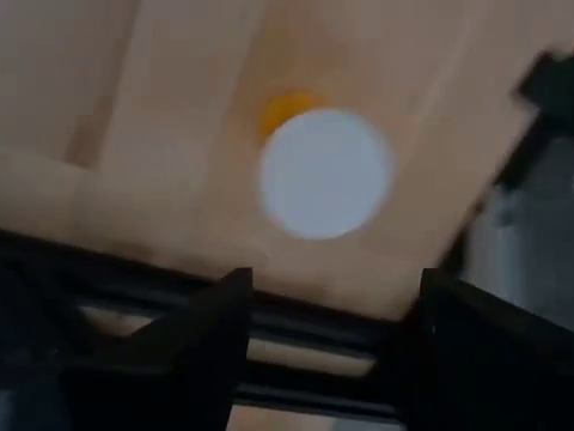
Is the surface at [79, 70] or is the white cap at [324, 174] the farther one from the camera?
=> the surface at [79, 70]
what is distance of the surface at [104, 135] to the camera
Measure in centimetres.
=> 17.8 cm
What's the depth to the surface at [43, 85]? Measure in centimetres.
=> 16.5 cm
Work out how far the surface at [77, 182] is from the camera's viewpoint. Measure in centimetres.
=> 18.6 cm
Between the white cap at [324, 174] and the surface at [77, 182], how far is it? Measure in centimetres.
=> 12.5 cm
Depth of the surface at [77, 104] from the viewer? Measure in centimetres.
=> 17.0 cm
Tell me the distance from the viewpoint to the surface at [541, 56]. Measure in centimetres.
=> 18.5 cm
